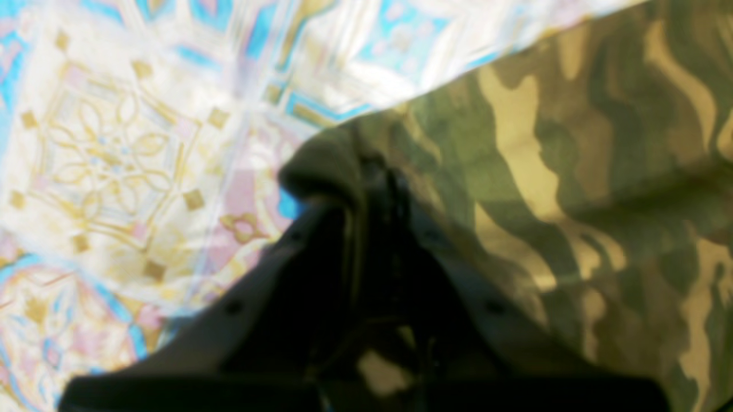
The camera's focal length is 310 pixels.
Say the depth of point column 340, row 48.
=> 10.9 centimeters.
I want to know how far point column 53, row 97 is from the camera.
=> 11.3 centimeters.
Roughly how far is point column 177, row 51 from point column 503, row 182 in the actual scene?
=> 12.5 centimeters.
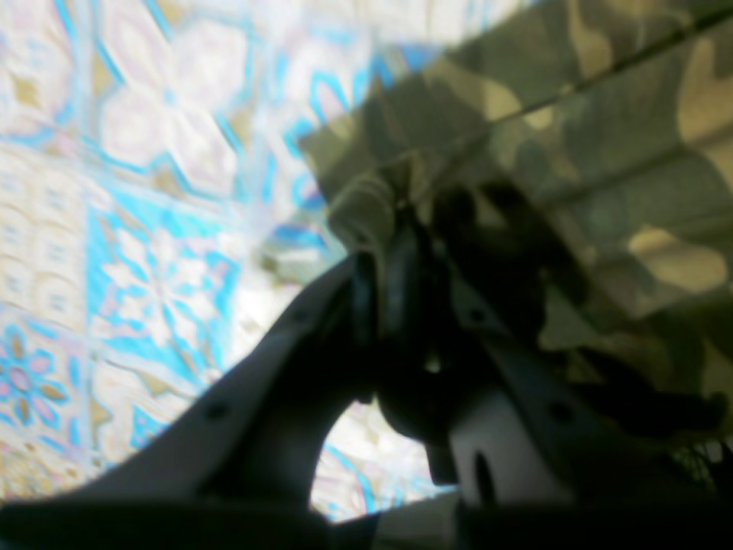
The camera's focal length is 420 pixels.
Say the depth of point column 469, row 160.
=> 12.7 centimeters.
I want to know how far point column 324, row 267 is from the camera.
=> 17.3 centimeters.
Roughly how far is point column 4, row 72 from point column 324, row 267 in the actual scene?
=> 17.2 centimeters.
